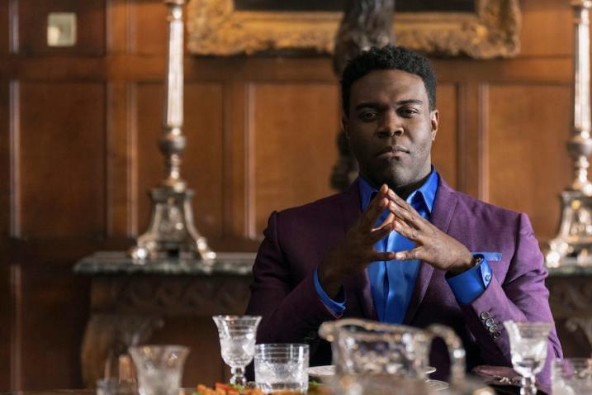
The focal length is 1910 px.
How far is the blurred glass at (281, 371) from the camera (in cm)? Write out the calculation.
Opposite edges: (254, 368), (308, 368)
Real span ≈ 7.5 cm
Span in the image = 308 − 254 = 54 px
Depth = focal length × real span ÷ span in the image = 1910 × 7.5 ÷ 54 = 265.3 cm
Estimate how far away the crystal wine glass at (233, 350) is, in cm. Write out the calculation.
Opposite edges: (236, 315), (236, 385)
Real span ≈ 9.7 cm
Span in the image = 385 − 315 = 70 px
Depth = focal length × real span ÷ span in the image = 1910 × 9.7 ÷ 70 = 264.7 cm
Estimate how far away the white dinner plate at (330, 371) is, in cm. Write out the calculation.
Opposite edges: (307, 371), (436, 371)
Real span ≈ 18.2 cm
Span in the image = 436 − 307 = 129 px
Depth = focal length × real span ÷ span in the image = 1910 × 18.2 ÷ 129 = 269.5 cm
